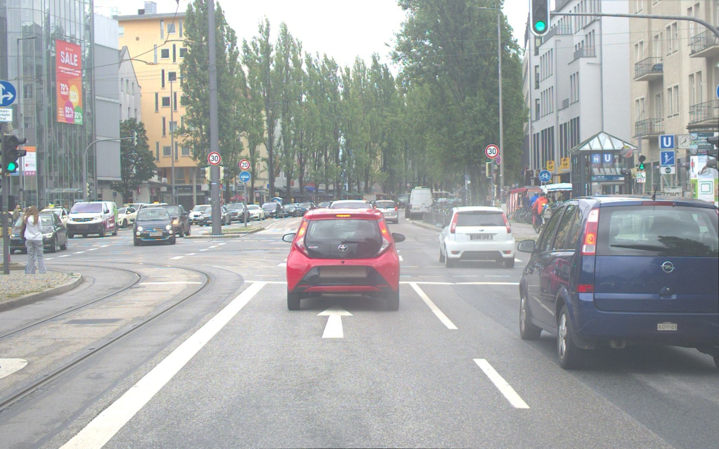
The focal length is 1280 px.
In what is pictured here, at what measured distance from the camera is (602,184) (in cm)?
5405

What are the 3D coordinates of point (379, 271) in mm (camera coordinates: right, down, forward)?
(307, 692, 17453)

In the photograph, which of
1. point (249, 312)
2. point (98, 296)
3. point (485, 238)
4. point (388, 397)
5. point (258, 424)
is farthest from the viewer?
point (485, 238)

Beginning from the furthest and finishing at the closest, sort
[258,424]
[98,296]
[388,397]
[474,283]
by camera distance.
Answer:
[474,283], [98,296], [388,397], [258,424]

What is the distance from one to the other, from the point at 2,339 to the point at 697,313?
779 cm

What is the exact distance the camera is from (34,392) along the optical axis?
33.9 ft

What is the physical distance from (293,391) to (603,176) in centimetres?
4526

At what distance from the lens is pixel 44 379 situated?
36.6 feet

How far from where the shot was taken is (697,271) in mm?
10814

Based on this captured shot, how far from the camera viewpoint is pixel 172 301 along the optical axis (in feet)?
65.1

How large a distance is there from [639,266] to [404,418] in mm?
2925

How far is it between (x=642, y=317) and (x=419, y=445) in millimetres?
3475

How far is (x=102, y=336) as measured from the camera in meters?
14.7

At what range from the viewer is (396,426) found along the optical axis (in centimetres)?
867

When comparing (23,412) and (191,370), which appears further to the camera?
(191,370)

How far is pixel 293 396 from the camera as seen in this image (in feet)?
32.9

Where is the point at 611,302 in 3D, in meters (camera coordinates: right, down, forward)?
(2.16, 0.70, 10.88)

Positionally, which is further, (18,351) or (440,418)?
(18,351)

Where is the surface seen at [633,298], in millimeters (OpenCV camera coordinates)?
(2325, 653, 10816)

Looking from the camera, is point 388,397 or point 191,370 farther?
point 191,370

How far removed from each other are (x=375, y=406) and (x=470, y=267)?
2090cm

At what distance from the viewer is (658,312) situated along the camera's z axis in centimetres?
1079

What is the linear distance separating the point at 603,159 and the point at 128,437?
4746 cm
